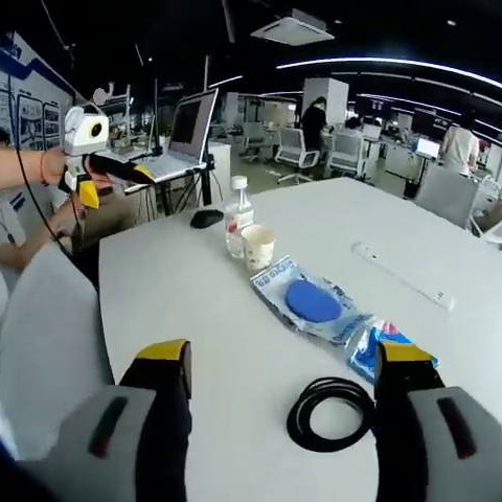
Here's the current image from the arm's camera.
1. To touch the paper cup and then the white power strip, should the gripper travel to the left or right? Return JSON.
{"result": "right"}
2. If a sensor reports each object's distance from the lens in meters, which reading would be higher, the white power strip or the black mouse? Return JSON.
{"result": "the black mouse"}
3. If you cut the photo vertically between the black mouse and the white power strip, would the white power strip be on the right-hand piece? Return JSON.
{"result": "yes"}
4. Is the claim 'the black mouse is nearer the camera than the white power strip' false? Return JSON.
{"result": "yes"}
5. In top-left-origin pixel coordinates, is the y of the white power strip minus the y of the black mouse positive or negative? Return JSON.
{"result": "positive"}
